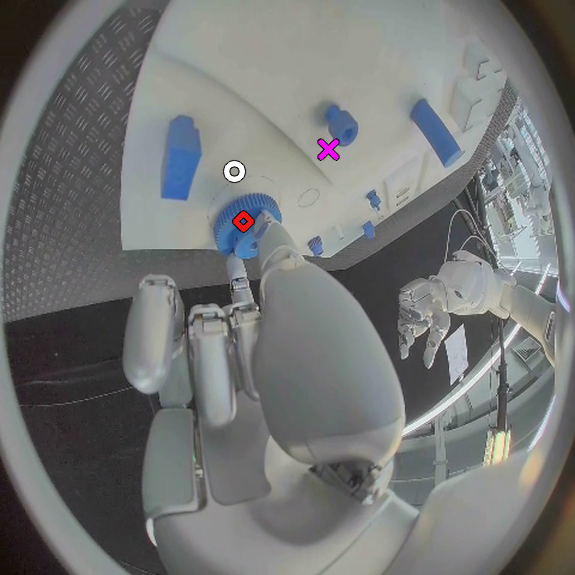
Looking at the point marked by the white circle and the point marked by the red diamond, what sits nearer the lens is the point marked by the white circle.
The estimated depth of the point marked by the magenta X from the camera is 8.5 cm.
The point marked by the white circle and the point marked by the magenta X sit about 6.0 cm from each other.
